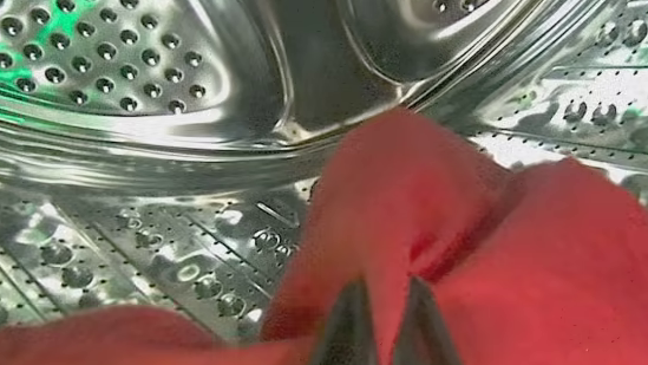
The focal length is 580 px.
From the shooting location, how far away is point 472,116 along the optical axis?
1.237 feet

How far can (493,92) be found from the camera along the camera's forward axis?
37.4 centimetres

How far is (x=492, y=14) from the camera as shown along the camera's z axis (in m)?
0.354

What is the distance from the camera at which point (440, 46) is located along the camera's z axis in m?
0.367

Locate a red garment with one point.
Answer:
[589, 325]

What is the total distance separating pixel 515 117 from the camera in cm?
35.6

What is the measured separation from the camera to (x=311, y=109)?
385mm
